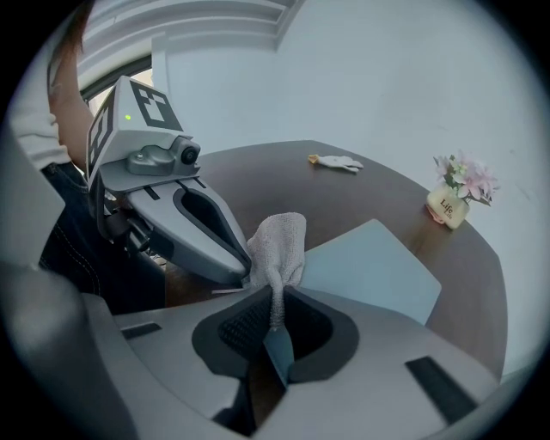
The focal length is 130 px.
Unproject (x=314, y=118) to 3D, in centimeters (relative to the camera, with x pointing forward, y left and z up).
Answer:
(74.3, -25.8, 71.1)

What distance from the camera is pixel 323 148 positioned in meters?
0.642

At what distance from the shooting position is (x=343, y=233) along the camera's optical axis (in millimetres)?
193

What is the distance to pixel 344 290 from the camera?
119 millimetres

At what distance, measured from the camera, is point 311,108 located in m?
0.731

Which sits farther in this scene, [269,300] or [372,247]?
[372,247]

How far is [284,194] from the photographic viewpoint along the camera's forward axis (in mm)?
278

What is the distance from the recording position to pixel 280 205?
247 millimetres

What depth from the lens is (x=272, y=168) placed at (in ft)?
1.291

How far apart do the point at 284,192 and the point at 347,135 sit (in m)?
0.646

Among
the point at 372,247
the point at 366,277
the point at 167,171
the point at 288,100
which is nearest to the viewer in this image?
the point at 167,171

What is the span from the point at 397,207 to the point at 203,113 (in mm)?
1276

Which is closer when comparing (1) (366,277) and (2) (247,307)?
(2) (247,307)

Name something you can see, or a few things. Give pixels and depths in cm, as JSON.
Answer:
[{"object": "notebook", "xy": [369, 265], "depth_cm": 13.6}, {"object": "cloth", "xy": [279, 245], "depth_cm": 12.3}]

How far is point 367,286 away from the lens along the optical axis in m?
0.118

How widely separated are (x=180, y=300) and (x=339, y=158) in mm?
601

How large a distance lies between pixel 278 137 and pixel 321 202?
100.9 cm

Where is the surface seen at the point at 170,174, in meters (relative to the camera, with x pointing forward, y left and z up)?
(0.096, 0.098, 0.042)
